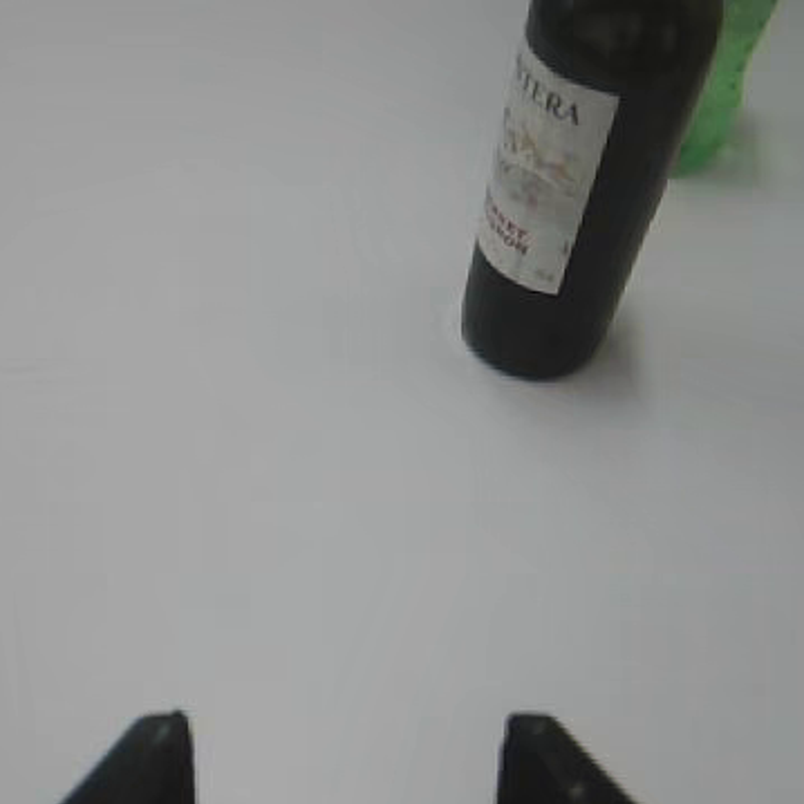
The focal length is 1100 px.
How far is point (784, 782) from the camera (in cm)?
34.2
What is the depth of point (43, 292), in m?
0.46
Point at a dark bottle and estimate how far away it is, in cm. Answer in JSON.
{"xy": [608, 79], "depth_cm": 33.3}
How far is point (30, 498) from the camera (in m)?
0.39
